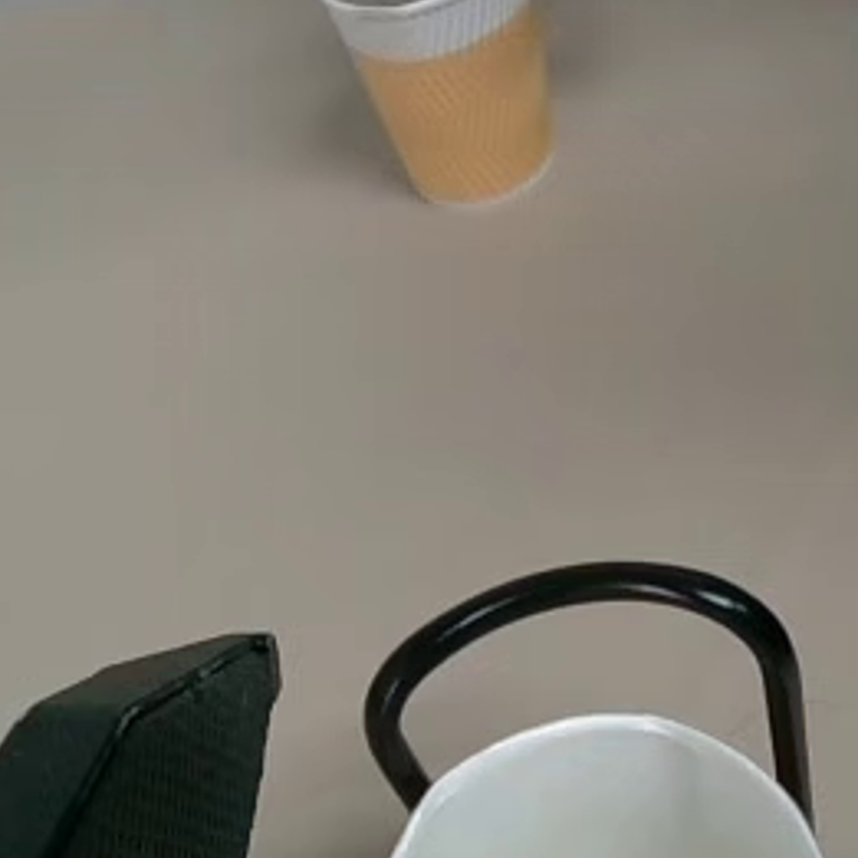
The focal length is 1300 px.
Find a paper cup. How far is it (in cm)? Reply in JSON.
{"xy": [445, 37], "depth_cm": 39.1}
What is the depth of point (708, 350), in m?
0.381
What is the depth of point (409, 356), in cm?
40.5
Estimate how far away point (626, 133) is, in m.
0.448
